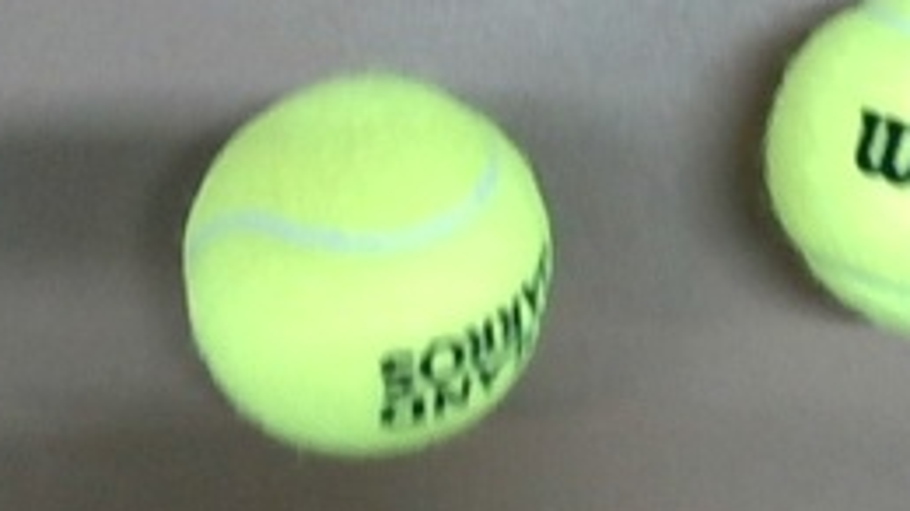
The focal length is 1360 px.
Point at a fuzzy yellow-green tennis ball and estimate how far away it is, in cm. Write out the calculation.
Position in the image: (369, 239)
Edges: (369, 75), (369, 453)
Size in pixels = 453 - 75 = 378 px
Real size ≈ 6.6 cm
Distance from the camera = focal length × real size / size in pixels = 1360 × 6.6 / 378 = 23.7 cm
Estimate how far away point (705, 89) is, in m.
0.281
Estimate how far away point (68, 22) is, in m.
0.274
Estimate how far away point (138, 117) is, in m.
0.276
